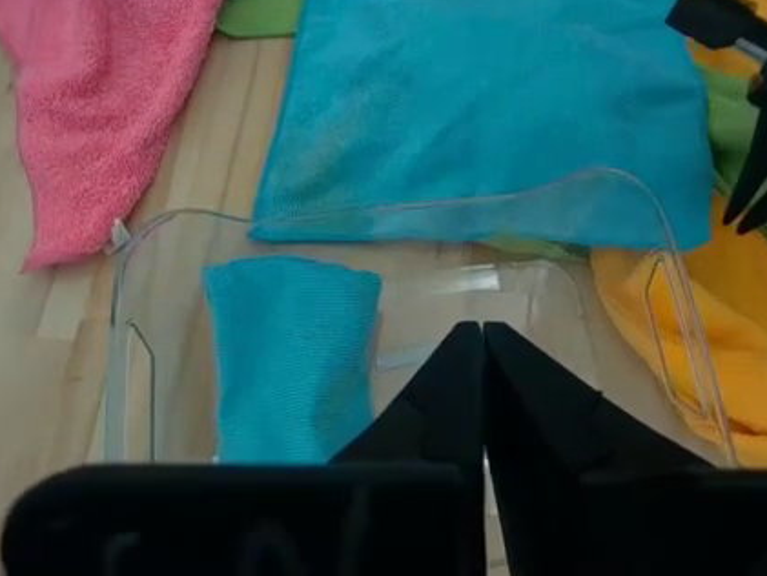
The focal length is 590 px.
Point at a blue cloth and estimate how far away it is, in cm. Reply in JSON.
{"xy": [292, 305], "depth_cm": 30.1}
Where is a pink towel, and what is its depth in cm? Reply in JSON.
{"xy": [101, 2], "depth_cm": 40.3}
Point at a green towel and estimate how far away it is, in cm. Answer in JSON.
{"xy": [255, 17], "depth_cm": 42.4}
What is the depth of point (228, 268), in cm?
30.6
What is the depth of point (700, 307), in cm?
34.8
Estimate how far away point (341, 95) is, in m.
0.39
